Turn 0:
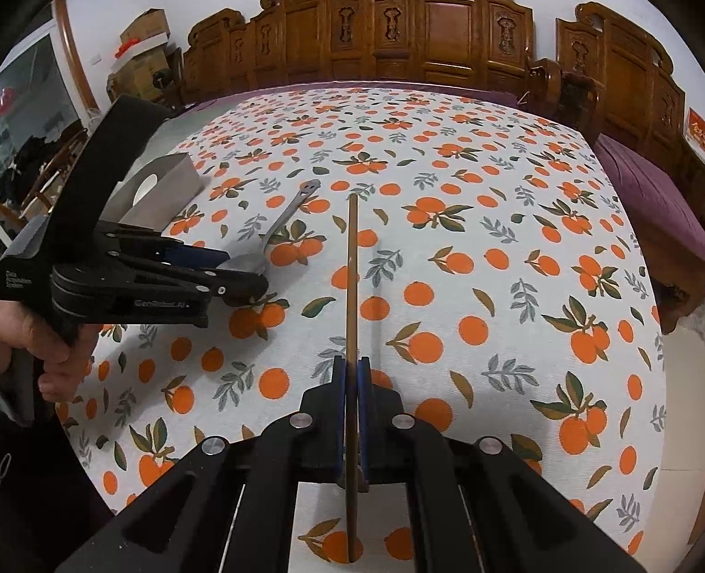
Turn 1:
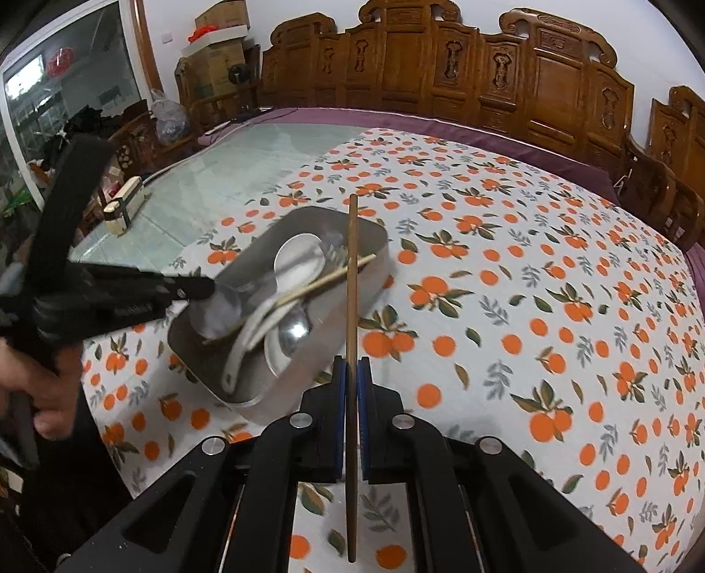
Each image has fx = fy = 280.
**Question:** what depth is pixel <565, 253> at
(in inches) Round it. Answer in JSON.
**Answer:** {"result_in": 12}

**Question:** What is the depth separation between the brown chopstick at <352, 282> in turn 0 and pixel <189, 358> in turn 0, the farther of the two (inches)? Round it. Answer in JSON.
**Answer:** {"result_in": 1}

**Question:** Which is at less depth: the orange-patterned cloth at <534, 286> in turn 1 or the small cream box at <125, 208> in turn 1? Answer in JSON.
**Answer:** {"result": "orange-patterned cloth"}

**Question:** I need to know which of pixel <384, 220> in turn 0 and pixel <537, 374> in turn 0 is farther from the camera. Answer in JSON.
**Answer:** {"result": "pixel <384, 220> in turn 0"}

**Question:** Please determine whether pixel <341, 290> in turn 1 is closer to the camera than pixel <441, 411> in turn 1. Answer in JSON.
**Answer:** {"result": false}

